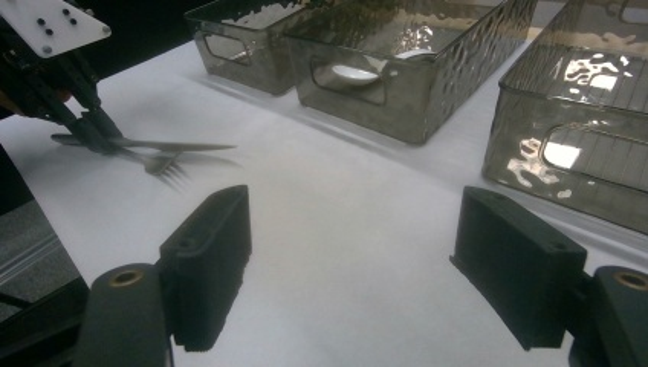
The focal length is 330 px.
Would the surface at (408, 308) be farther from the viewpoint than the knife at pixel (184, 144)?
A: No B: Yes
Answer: A: No
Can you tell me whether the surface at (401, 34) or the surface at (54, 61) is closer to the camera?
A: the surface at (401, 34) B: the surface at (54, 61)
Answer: B: the surface at (54, 61)
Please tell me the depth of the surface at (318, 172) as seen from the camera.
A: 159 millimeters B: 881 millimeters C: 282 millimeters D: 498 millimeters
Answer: C: 282 millimeters
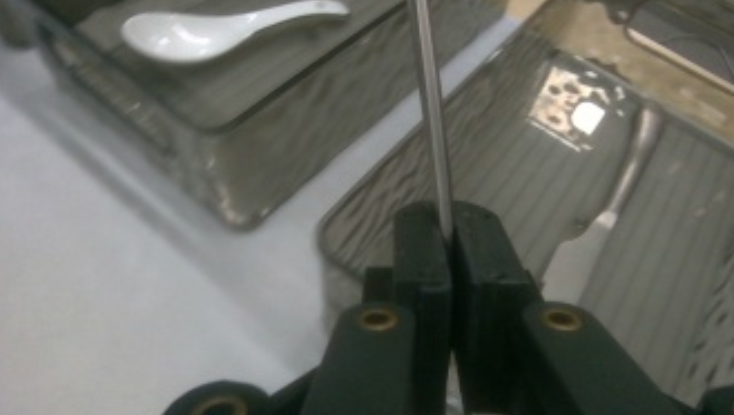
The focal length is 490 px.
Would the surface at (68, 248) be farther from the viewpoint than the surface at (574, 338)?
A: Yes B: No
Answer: A: Yes
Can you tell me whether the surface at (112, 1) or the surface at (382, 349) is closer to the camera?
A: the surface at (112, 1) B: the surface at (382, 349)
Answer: B: the surface at (382, 349)
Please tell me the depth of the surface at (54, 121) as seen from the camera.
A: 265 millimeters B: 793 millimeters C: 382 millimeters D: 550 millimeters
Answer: A: 265 millimeters
